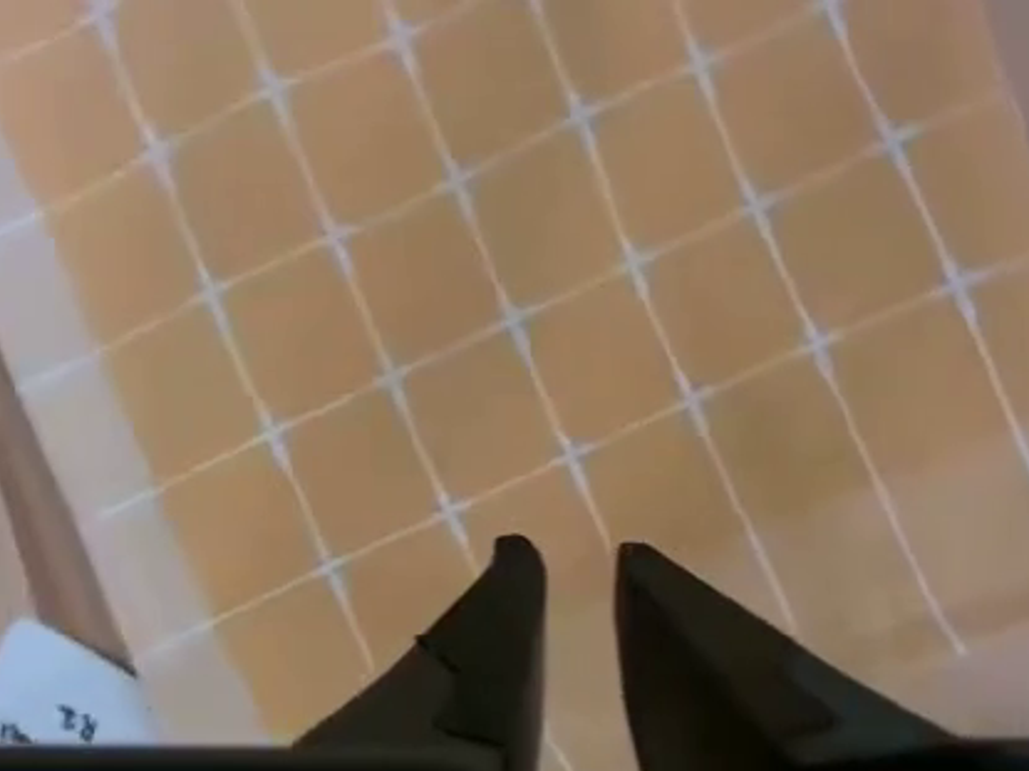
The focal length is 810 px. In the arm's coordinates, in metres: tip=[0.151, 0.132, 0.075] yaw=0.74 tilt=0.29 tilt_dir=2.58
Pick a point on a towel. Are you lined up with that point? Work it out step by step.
Towel: at (531, 296)
Spot straight below the gripper: (597, 497)
Gap right in the picture ~ -0.016 m
Gap up in the picture ~ 0.047 m
Picture right, in the arm's axes = (cos(yaw), sin(yaw)) = (cos(0.74), sin(0.74)) = (0.738, 0.674)
Picture up, in the arm's axes = (-sin(yaw), cos(yaw)) = (-0.674, 0.738)
Move = gap right * picture right + gap up * picture up = -0.016 * (0.738, 0.674) + 0.047 * (-0.674, 0.738) = (-0.043, 0.024) m
New position = tip + move = (0.151, 0.132) + (-0.043, 0.024) = (0.108, 0.156) m
Length of the move = sqrt((-0.043)**2 + 0.024**2) = 0.049 m
Lined up (within 0.02 m)? 0.049 >= 0.02, so no
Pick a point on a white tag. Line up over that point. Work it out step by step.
White tag: at (50, 695)
Spot straight below the gripper: (597, 497)
Gap right in the picture ~ -0.132 m
Gap up in the picture ~ -0.049 m
Picture right, in the arm's axes = (cos(yaw), sin(yaw)) = (cos(0.74), sin(0.74)) = (0.738, 0.674)
Picture up, in the arm's axes = (-sin(yaw), cos(yaw)) = (-0.674, 0.738)
Move = gap right * picture right + gap up * picture up = -0.132 * (0.738, 0.674) + (-0.049) * (-0.674, 0.738) = (-0.064, -0.125) m
New position = tip + move = (0.151, 0.132) + (-0.064, -0.125) = (0.087, 0.007) m
Length of the move = sqrt((-0.064)**2 + (-0.125)**2) = 0.140 m
Already lined up (within 0.02 m)? 0.140 >= 0.02, so no
